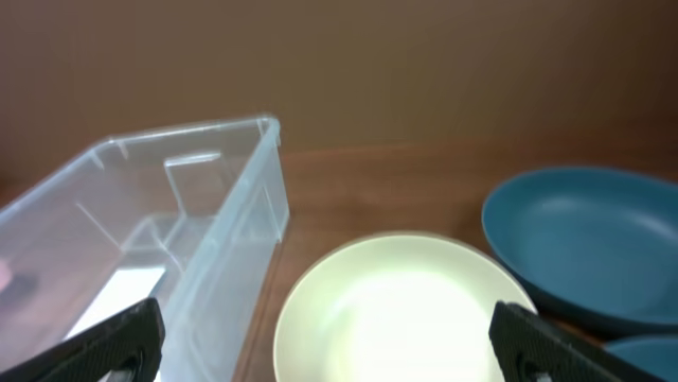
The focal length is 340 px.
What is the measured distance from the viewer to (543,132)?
0.558 meters

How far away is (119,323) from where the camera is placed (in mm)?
75

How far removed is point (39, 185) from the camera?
382 millimetres

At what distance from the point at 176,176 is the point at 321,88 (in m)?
0.269

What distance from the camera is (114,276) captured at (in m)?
0.438

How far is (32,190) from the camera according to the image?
37.5 centimetres

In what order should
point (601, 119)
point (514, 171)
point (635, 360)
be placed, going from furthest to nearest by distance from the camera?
1. point (601, 119)
2. point (514, 171)
3. point (635, 360)

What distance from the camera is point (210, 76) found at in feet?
1.940

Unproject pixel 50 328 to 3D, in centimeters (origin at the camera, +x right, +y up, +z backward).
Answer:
(-31.2, -15.1, -37.2)

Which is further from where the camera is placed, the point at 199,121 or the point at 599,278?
the point at 199,121

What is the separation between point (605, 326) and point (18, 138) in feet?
3.371

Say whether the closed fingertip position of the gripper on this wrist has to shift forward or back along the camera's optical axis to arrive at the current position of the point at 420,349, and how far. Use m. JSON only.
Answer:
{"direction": "forward", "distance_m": 0.197}

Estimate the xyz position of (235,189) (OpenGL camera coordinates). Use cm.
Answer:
(-8.7, 0.0, -29.7)

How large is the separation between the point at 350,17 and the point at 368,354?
1.478 ft

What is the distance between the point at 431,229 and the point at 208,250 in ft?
0.874

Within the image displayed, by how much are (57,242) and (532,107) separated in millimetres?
681

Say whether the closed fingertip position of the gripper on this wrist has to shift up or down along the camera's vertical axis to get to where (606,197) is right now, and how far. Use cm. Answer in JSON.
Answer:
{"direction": "up", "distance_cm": 2.6}

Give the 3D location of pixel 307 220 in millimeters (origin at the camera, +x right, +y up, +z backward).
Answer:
(-39, -41, -471)

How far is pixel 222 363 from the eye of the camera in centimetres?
28.4

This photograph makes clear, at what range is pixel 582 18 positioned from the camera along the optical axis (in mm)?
470

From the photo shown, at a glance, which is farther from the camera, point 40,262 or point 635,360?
point 40,262

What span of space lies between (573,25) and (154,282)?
25.74 inches

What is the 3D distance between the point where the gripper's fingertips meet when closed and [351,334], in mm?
242

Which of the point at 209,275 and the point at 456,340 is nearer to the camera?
the point at 209,275

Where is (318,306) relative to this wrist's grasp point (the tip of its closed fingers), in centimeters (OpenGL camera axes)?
(-1.6, -7.2, -22.1)

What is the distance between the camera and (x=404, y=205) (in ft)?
1.515

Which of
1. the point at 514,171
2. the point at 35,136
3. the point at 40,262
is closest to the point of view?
the point at 40,262
